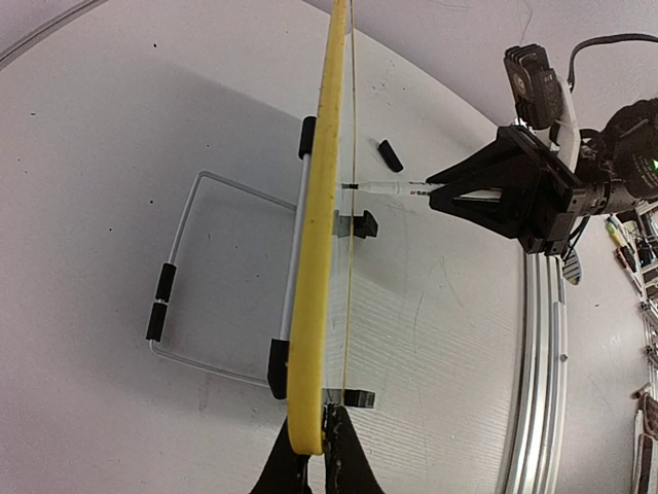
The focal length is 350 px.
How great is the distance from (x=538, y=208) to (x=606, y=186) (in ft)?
0.251

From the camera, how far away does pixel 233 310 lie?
26.0cm

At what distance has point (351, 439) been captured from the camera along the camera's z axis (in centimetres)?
7.4

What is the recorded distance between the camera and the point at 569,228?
21.1 centimetres

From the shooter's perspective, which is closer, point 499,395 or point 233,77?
point 499,395

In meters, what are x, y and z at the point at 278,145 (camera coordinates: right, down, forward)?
(-0.043, -0.097, 0.348)

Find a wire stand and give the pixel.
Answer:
(207, 268)

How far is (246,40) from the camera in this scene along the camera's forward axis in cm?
41.1

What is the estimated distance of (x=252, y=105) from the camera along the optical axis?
36.0 centimetres

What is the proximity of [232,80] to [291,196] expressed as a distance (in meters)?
0.165

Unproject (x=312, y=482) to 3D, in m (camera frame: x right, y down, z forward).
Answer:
(-0.006, 0.183, 0.222)

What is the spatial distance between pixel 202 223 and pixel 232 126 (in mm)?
118

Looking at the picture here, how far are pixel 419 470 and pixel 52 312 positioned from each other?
1.069ft

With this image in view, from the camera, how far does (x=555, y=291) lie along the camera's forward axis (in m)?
0.430

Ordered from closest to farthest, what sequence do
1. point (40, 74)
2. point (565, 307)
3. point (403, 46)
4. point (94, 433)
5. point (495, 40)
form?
point (94, 433)
point (40, 74)
point (565, 307)
point (495, 40)
point (403, 46)

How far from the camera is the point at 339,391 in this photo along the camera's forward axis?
24.4cm

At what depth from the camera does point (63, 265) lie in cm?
21.6
